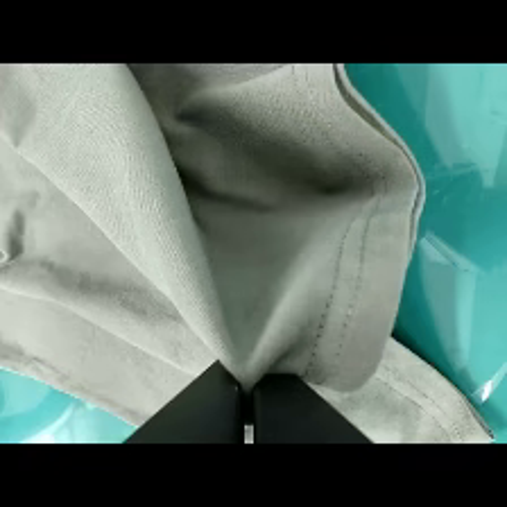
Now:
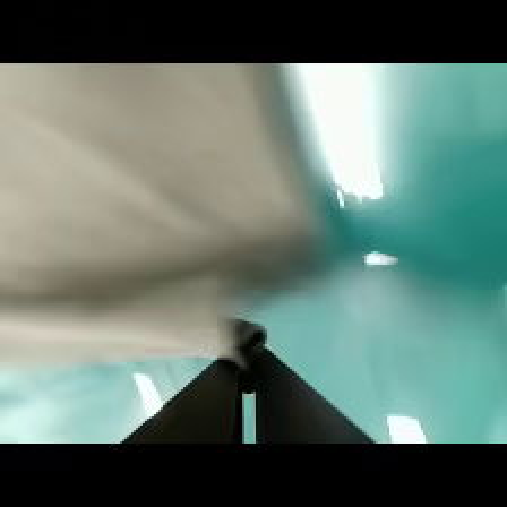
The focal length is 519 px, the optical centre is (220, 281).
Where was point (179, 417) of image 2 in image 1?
on the gripper
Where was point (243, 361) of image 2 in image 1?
on the gripper
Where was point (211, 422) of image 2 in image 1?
on the gripper
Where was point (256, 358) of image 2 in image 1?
on the gripper
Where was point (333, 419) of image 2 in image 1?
on the gripper
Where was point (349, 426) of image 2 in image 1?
on the gripper
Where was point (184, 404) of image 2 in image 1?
on the gripper
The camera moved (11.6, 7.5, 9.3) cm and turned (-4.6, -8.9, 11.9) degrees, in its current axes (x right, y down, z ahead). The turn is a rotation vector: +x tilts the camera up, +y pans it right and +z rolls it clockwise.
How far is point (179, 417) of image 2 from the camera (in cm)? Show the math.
Match in image 1: it moves with the camera, so can't triangulate
Estimated depth ≈ 11.4 cm
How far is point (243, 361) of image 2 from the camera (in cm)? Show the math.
Match in image 1: it moves with the camera, so can't triangulate
Estimated depth ≈ 15.1 cm
